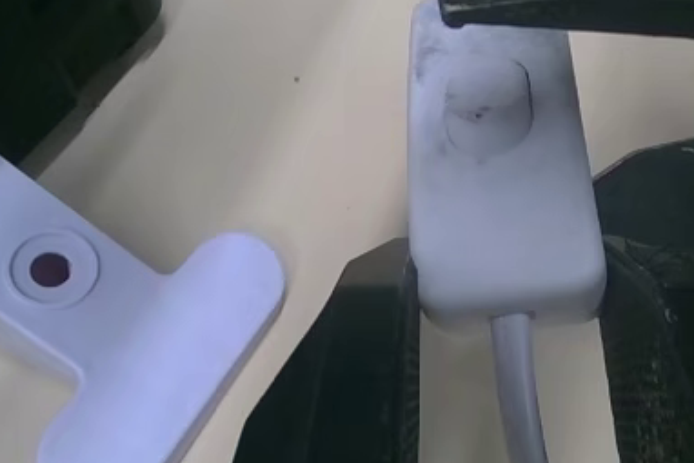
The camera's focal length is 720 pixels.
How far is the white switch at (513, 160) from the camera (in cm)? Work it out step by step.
Actual size ≈ 2.3 cm
Edge pixels: (409, 160), (587, 160)
Size in the image = 587 - 409 = 178 px
Depth = focal length · actual size / size in the image = 720 · 2.3 / 178 = 9.3 cm
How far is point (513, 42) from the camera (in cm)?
9.6
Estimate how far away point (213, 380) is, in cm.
17.3
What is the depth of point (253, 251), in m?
0.191
